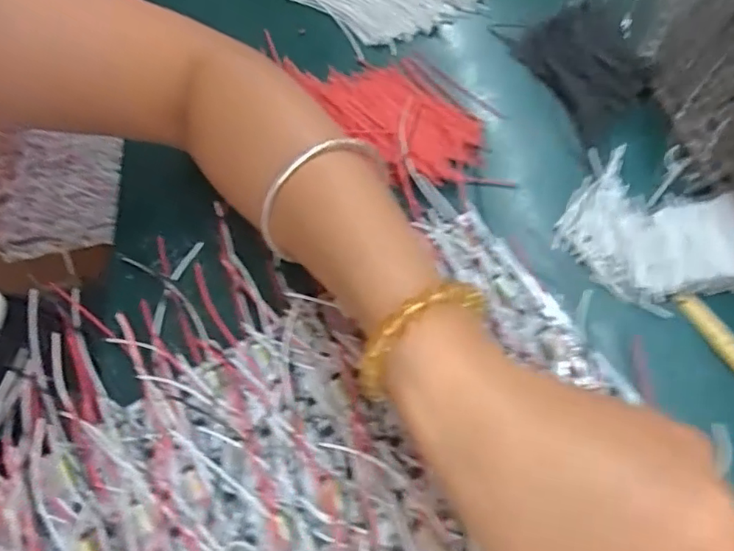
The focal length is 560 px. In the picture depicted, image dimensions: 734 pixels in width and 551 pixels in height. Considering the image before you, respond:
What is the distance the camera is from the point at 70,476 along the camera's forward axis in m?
0.251

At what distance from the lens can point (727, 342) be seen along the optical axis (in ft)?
0.802

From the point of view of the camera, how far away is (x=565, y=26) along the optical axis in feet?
1.154

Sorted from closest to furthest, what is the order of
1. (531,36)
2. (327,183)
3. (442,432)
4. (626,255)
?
(442,432) → (327,183) → (626,255) → (531,36)

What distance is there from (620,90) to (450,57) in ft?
0.361

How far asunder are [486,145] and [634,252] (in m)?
0.104

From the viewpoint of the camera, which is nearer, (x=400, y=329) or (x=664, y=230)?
(x=400, y=329)

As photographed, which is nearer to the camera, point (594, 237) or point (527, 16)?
point (594, 237)

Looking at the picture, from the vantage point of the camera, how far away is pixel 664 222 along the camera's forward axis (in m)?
0.272

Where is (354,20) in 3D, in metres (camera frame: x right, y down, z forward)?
(-0.008, -0.178, 0.385)

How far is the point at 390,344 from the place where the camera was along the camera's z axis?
0.599 feet

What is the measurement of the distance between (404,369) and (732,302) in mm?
195

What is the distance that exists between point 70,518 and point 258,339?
99 millimetres

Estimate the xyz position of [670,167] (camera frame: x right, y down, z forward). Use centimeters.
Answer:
(15.8, -5.6, 27.8)

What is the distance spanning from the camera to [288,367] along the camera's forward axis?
0.864 feet

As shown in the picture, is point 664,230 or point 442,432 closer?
point 442,432

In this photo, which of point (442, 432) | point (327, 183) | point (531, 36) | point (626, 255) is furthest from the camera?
point (531, 36)

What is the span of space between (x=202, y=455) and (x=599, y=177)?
0.239 m

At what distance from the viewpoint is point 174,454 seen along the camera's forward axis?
0.248 meters

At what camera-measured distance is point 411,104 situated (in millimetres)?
337

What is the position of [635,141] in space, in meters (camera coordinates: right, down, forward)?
(0.151, -0.075, 0.301)

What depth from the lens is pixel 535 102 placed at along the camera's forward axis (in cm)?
33.1

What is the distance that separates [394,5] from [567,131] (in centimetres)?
16.1
